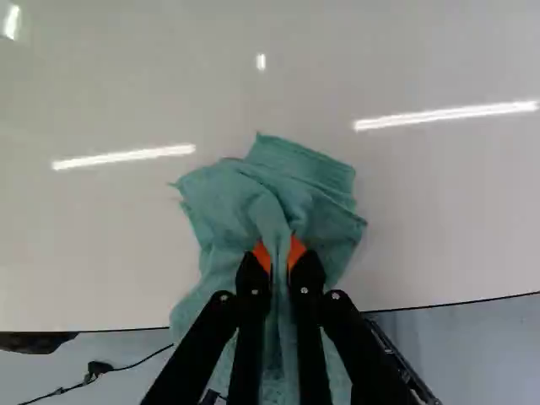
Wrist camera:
Question: I need to know if the surface at 84,132 is closer than 130 mm to the camera. (Y/N)
Answer: N.

Question: Checking: how far is the surface at 260,108 from my camera right now? (in millimetres) Tell me briefly.
Answer: The surface at 260,108 sits about 230 mm away.

Question: Find the distance between the surface at 256,355 and the surface at 260,108. (in millimetres) Tell me briefly.
Answer: That's roughly 231 mm.

Question: Measure how far the surface at 362,180 and the surface at 421,192 are from each other. (in millimetres) Tell me briefly.
Answer: My estimate is 60 mm.

Question: How far is the surface at 359,140 from me, looking through this camera? (in millimetres) Tell me briefly.
Answer: The surface at 359,140 sits about 218 mm away.

Question: How far is the surface at 359,140 located from the surface at 393,254? (in millimetres) Tell me briefly.
Answer: I get 125 mm.

Question: Which is closest to the camera between the surface at 256,355 and the surface at 362,180? Tell me briefly.
Answer: Pretty sure it's the surface at 256,355.

